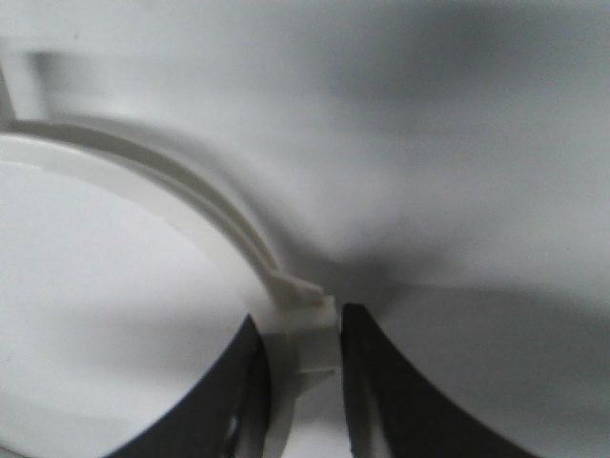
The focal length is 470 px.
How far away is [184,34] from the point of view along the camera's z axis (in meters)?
0.113

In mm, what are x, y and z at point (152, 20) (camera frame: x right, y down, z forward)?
(-35, -47, 112)

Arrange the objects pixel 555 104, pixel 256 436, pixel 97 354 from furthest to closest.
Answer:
pixel 97 354
pixel 555 104
pixel 256 436

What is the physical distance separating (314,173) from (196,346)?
0.198 feet

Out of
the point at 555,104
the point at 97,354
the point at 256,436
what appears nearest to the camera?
the point at 256,436

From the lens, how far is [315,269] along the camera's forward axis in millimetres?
125

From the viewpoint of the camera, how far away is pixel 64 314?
134 millimetres

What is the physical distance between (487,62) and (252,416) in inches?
3.59

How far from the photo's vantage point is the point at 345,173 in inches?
4.67

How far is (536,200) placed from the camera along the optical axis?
4.61 inches

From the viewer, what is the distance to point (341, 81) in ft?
0.372

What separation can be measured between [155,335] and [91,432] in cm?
3.9

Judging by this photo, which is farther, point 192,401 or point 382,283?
point 382,283

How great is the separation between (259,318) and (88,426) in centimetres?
8.0

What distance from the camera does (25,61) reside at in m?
0.113

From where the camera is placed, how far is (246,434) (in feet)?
0.216

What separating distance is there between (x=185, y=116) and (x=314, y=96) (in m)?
0.033

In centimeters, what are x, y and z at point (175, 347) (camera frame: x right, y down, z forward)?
(-3.6, 3.7, 13.6)

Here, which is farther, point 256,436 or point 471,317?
point 471,317

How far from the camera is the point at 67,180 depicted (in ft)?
0.395

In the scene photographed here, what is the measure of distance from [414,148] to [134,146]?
0.070 m

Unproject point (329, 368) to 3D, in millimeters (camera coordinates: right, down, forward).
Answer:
(5, 27, 85)

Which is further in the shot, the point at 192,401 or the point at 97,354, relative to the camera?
the point at 97,354
